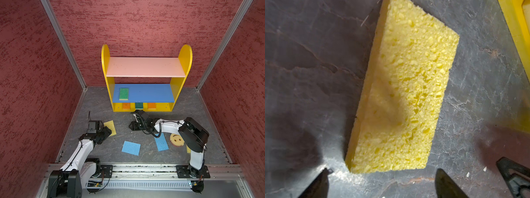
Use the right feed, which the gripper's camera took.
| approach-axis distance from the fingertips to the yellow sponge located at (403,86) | 4 cm |
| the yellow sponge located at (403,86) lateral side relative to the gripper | right |
